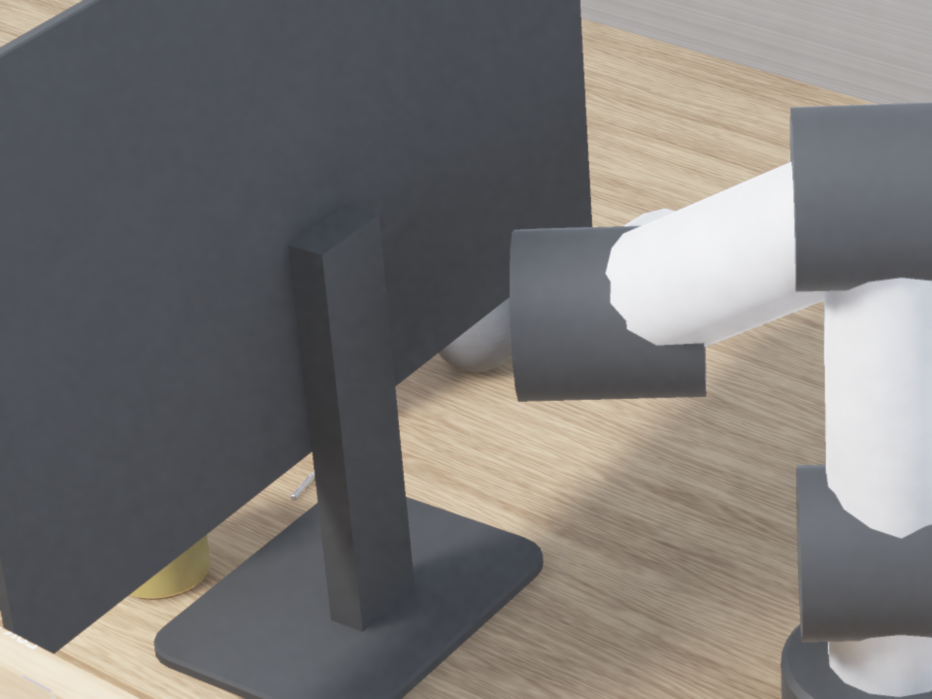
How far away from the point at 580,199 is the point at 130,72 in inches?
19.30

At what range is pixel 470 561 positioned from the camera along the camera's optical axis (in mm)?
1931

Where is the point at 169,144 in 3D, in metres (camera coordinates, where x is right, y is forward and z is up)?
(-0.161, 1.636, 0.112)

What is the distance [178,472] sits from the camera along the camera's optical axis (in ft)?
5.638

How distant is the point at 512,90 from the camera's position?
1.907 meters

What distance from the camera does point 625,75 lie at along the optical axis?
2541mm

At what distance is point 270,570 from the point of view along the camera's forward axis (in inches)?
76.30

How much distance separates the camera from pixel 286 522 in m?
2.001

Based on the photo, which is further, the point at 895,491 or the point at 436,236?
the point at 436,236

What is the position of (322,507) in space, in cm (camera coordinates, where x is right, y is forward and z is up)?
(-8.8, 184.0, -9.6)

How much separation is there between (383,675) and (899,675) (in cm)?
31.7

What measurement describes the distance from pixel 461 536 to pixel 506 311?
22.0 cm

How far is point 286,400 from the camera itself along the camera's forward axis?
1.789 metres

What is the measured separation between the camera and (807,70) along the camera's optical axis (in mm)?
2497

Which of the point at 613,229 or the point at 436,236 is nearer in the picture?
the point at 613,229

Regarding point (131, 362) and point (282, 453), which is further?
point (282, 453)

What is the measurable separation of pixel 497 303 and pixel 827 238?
0.399 m

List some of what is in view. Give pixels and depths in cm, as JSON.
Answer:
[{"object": "monitor", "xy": [264, 312], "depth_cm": 174.8}]
